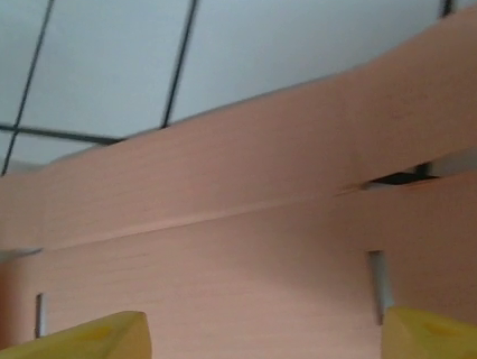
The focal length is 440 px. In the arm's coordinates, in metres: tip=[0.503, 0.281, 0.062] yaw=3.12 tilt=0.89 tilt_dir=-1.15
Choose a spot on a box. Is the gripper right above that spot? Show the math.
Box: pixel (231, 223)
Going straight down, the gripper lands at: (334, 326)
Gap right in the picture ≈ -0.034 m
Gap up in the picture ≈ 0.034 m
Picture right, in the arm's axes = (cos(yaw), sin(yaw)) = (cos(3.12), sin(3.12)) = (-1.000, 0.022)
Picture up, in the arm's axes = (-sin(yaw), cos(yaw)) = (-0.022, -1.000)
Move = gap right × picture right + gap up × picture up = -0.034 × (-1.000, 0.022) + 0.034 × (-0.022, -1.000) = (0.033, -0.035) m
New position = tip + move = (0.503, 0.281) + (0.033, -0.035) = (0.536, 0.246) m
Distance to move = √(0.033² + (-0.035)²) = 0.048 m
Lined up (within 0.02 m)? 0.048 ≥ 0.02, so no
